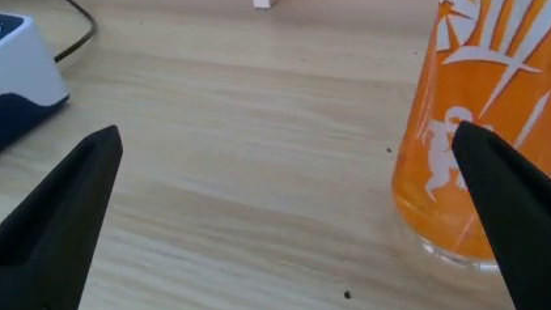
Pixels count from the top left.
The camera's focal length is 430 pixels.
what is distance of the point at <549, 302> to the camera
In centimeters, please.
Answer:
Maybe 8.2 centimeters.
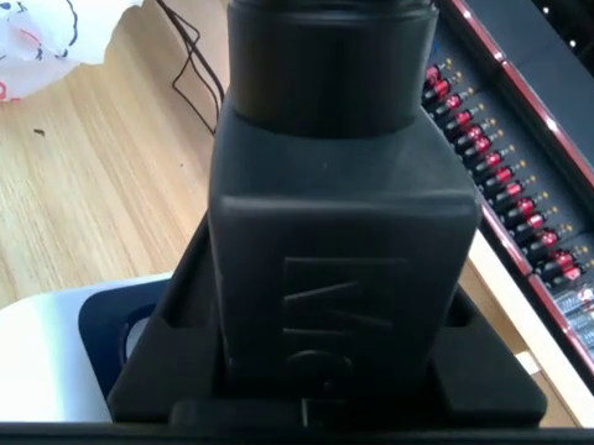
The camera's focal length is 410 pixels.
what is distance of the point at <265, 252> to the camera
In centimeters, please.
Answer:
Maybe 5.3 centimeters.
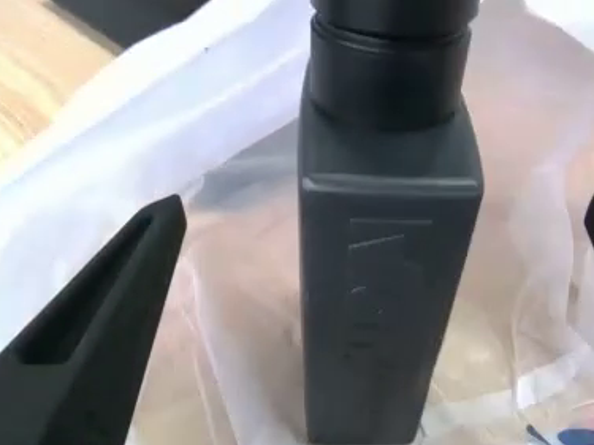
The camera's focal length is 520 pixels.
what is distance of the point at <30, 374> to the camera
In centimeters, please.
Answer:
Maybe 7.6 centimeters.
